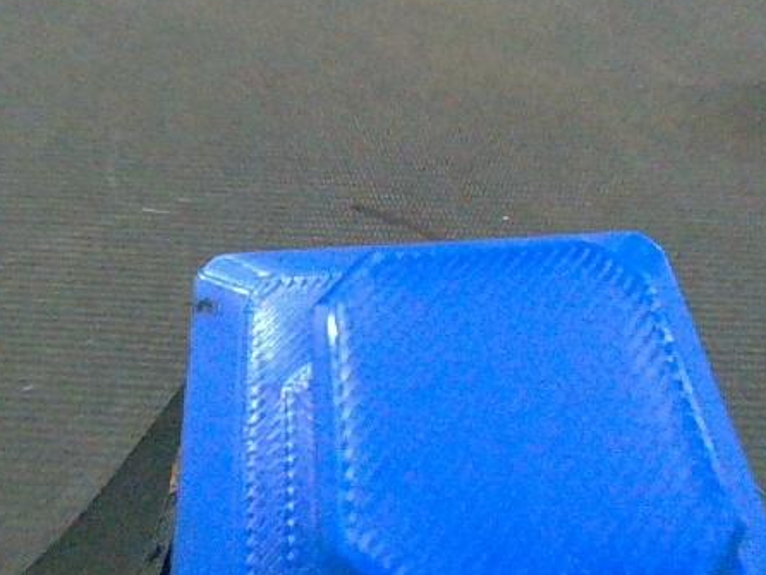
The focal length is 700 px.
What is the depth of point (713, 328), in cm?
18.5
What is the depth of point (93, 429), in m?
0.16
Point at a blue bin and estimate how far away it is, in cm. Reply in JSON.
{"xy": [485, 424], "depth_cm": 5.9}
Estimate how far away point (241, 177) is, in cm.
21.6
